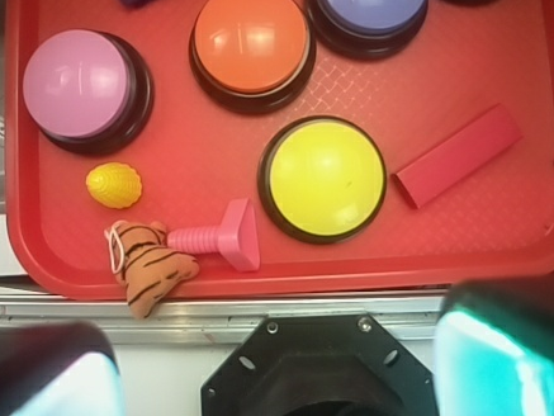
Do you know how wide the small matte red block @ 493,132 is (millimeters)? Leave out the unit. 30
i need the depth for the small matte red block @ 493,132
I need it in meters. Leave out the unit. 0.302
